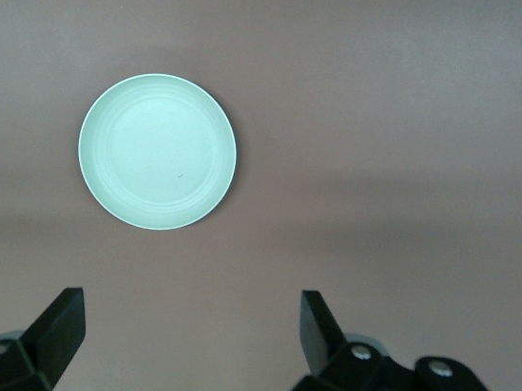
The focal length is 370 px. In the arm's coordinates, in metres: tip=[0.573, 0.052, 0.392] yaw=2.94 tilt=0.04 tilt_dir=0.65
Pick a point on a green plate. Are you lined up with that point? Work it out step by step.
Green plate: at (157, 148)
Spot straight below the gripper: (217, 167)
Error right in the picture ≈ -0.088 m
Error up in the picture ≈ 0.027 m
Picture right, in the arm's axes = (cos(yaw), sin(yaw)) = (cos(2.94), sin(2.94)) = (-0.980, 0.200)
Picture up, in the arm's axes = (-sin(yaw), cos(yaw)) = (-0.200, -0.980)
Move = error right × picture right + error up × picture up = -0.088 × (-0.980, 0.200) + 0.027 × (-0.200, -0.980) = (0.081, -0.044) m
Target = tip + move = (0.573, 0.052) + (0.081, -0.044) = (0.654, 0.008) m
Distance to move = √(0.081² + (-0.044)²) = 0.092 m
Lined up (within 0.02 m)? 0.092 ≥ 0.02, so no
